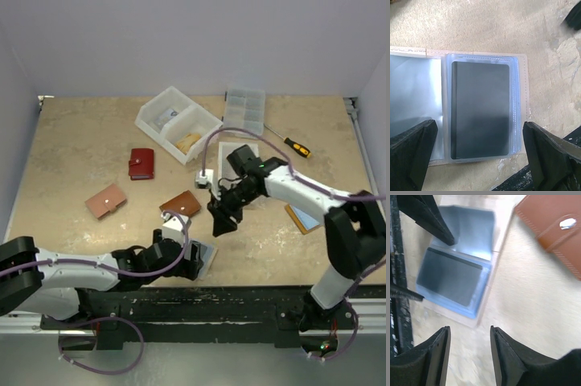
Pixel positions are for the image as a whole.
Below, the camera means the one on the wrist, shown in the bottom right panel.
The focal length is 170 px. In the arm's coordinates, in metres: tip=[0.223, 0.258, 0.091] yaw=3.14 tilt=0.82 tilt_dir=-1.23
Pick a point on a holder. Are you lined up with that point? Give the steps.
Holder: pixel (456, 280)
Where the gripper would land, going straight down: (491, 310)
Gap right in the image: about -0.047 m
Gap up in the image: about 0.037 m
Image right, in the arm's axes = (cos(yaw), sin(yaw)) = (cos(3.14), sin(3.14)) = (-1.000, 0.002)
Image up, in the arm's axes = (-sin(yaw), cos(yaw)) = (-0.002, -1.000)
Move = gap right * image right + gap up * image up = -0.047 * (-1.000, 0.002) + 0.037 * (-0.002, -1.000) = (0.047, -0.037) m
Target = tip + move = (0.223, 0.258) + (0.047, -0.037) = (0.270, 0.221) m
Length of the move = sqrt(0.047^2 + (-0.037)^2) = 0.060 m
Lined up (within 0.02 m)? 0.060 >= 0.02, so no
